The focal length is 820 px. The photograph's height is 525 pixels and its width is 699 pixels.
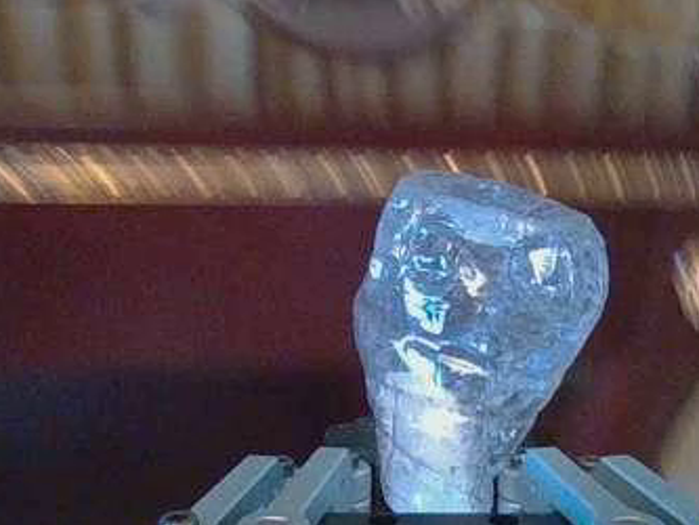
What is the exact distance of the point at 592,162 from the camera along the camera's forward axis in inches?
17.13

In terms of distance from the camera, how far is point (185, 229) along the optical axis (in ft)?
1.406

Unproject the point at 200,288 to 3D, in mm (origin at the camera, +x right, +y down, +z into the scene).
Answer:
(-80, 14, 450)

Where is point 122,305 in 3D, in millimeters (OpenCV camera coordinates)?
(-122, 23, 452)

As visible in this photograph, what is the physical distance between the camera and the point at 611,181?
0.441 meters

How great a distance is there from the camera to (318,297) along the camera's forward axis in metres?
0.461

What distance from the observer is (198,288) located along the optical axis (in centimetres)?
44.9

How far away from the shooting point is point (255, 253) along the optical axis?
0.439 metres

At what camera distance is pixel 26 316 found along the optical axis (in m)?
0.450

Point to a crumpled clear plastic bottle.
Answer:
(475, 322)

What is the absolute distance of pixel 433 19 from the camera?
168.4 cm
